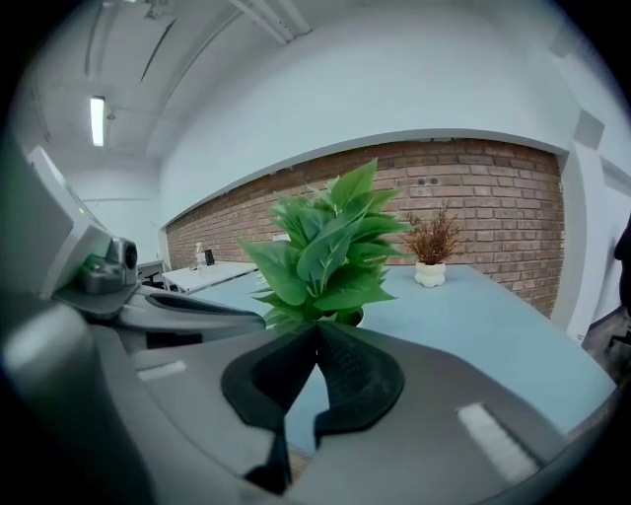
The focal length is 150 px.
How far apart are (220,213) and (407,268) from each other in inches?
62.25

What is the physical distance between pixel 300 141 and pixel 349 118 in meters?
0.288

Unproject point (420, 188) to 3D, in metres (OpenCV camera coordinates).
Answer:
(0.514, -0.304, 0.624)

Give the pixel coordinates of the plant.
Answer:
(326, 252)

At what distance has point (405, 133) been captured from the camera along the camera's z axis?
1.718 ft

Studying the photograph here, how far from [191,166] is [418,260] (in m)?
2.198

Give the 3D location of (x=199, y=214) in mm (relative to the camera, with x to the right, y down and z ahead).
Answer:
(-1401, -421, 1479)

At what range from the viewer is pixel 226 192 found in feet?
3.944

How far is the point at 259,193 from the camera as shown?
3.401 feet

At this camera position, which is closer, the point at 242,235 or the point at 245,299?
the point at 245,299

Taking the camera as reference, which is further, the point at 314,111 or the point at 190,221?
the point at 190,221

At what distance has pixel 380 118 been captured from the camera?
0.534 meters

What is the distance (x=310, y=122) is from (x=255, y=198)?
0.657 m

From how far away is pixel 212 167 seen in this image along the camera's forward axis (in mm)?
1076

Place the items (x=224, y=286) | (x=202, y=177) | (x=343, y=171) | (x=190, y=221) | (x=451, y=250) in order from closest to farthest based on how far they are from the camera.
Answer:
(x=451, y=250)
(x=224, y=286)
(x=343, y=171)
(x=202, y=177)
(x=190, y=221)

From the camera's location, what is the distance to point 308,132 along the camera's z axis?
0.687m

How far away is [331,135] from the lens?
0.642 meters

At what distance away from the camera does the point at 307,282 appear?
0.149m
